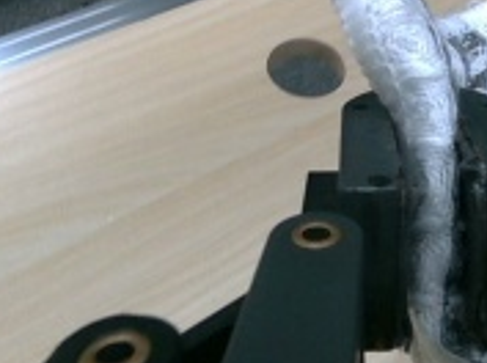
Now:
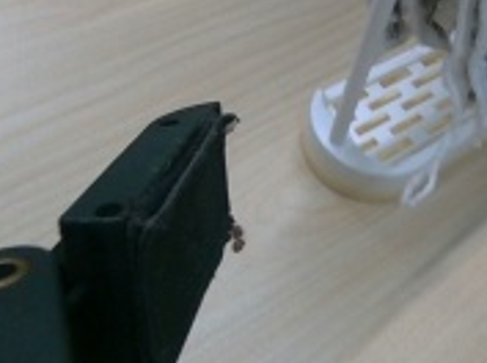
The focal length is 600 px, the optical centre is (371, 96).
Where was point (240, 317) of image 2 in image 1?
out of view
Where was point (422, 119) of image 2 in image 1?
out of view
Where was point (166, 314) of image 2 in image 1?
on the gripper
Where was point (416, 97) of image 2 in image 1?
out of view
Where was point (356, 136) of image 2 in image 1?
out of view
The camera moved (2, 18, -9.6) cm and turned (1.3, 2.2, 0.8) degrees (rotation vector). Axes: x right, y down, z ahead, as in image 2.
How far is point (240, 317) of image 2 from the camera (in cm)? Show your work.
In image 1: out of view, so can't triangulate
Depth by eye: about 23.9 cm
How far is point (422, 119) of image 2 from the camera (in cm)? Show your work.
In image 1: out of view, so can't triangulate
Depth by eye: about 31.1 cm
